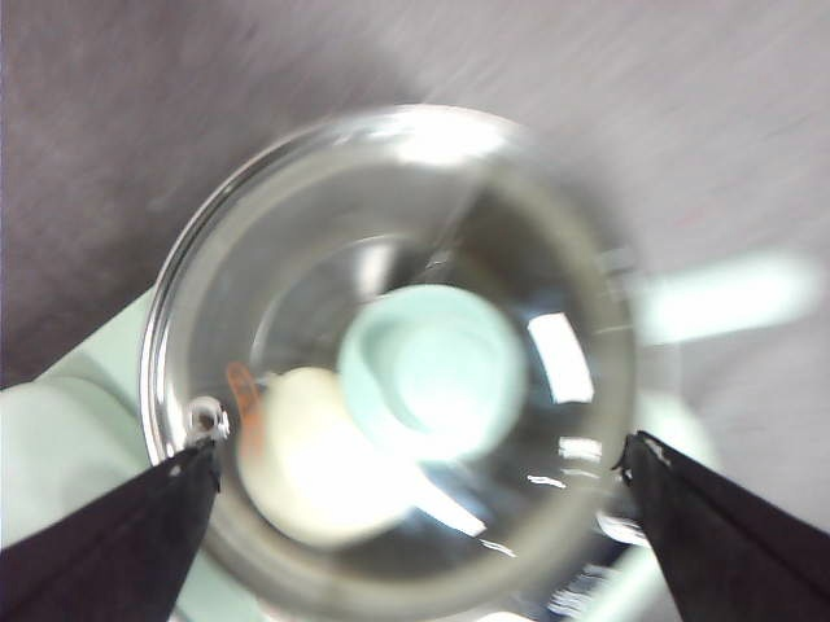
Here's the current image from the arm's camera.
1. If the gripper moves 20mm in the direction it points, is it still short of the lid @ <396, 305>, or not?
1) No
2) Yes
2)
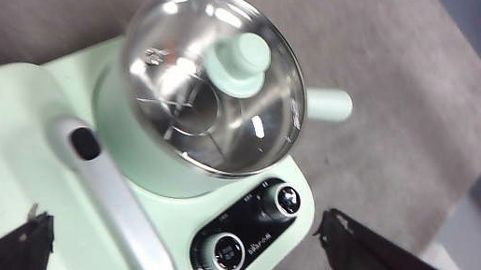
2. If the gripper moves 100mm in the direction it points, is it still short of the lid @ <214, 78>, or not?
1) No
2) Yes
2)
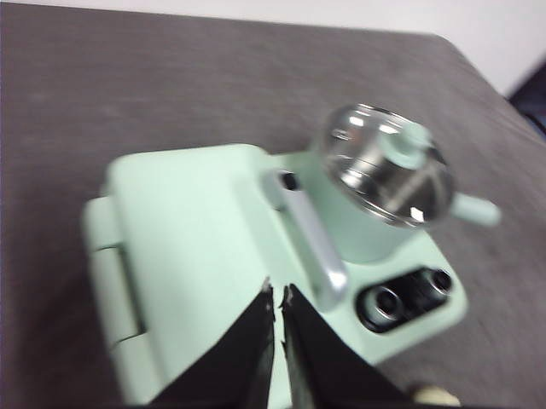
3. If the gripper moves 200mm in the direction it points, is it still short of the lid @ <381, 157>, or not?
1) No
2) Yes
2)
